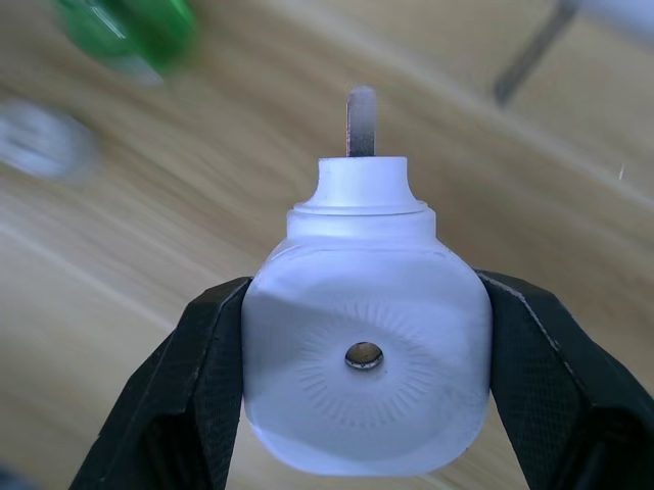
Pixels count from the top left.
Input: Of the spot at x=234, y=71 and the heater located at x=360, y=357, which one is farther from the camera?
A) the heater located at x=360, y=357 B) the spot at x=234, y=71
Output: B
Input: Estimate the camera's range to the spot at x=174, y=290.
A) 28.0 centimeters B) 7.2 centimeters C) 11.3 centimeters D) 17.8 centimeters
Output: D
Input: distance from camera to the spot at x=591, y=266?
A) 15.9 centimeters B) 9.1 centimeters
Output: A
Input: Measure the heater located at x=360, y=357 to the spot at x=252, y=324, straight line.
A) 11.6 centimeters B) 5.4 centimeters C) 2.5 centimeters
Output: C
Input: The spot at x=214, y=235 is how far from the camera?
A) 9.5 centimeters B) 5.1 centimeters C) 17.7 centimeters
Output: C
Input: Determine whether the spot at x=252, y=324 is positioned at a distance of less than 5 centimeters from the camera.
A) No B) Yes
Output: A
